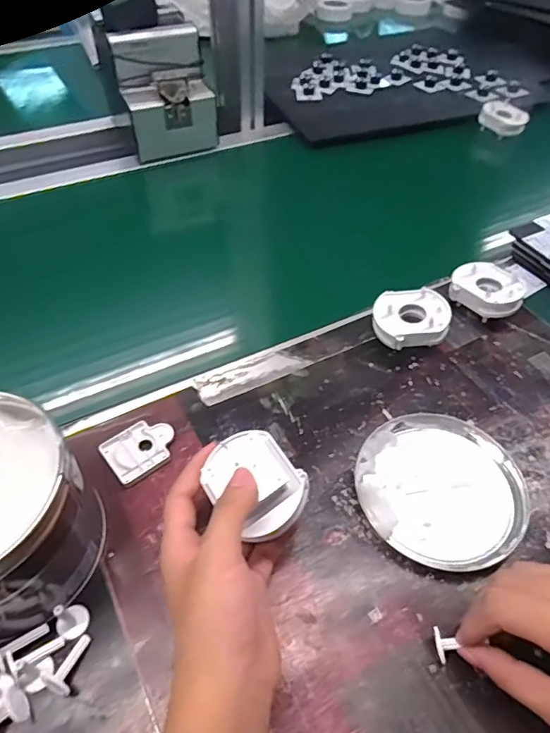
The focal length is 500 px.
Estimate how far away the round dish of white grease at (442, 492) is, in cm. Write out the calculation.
Endpoints: (355, 490), (527, 490)
Actual span ≈ 13.5 cm
Span in pixels = 527 - 355 = 172 px
Distance = focal length × actual span / span in pixels = 500 × 13.5 / 172 = 39.2 cm
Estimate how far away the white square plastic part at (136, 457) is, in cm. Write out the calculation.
Endpoints: (110, 469), (172, 427)
Actual span ≈ 6.1 cm
Span in pixels = √((172 - 110)² + (469 - 427)²) = 75 px
Distance = focal length × actual span / span in pixels = 500 × 6.1 / 75 = 40.7 cm
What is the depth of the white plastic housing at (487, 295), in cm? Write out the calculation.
Endpoints: (455, 269), (518, 310)
Actual span ≈ 7.9 cm
Span in pixels = √((518 - 455)² + (310 - 269)²) = 75 px
Distance = focal length × actual span / span in pixels = 500 × 7.9 / 75 = 52.7 cm
